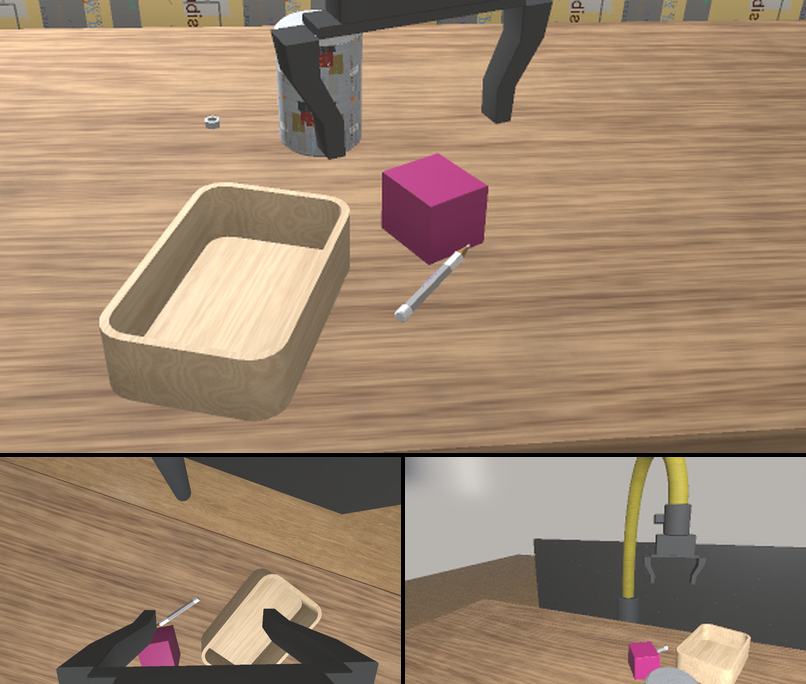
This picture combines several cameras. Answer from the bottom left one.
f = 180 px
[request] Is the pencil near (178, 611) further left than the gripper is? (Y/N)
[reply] Y
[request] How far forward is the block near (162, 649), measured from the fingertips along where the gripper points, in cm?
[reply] 11 cm
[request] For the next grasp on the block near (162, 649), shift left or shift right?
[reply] left
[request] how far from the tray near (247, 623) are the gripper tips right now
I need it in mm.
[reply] 200 mm
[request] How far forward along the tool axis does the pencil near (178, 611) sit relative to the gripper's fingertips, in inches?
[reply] 6 in
